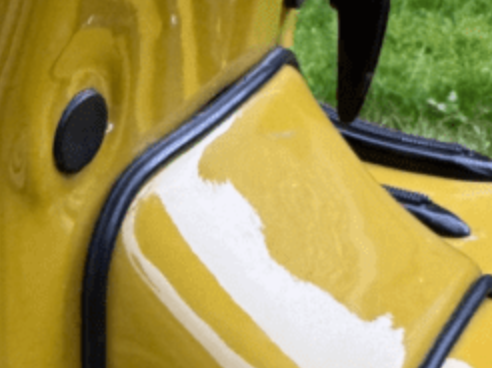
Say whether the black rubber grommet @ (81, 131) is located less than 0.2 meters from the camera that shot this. No.
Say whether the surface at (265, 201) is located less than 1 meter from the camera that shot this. Yes.
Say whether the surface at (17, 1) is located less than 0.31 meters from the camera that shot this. No.
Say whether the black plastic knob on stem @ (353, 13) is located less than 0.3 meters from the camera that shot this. No.
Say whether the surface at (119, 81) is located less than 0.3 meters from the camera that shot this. No.
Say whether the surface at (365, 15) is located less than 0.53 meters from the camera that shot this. No.
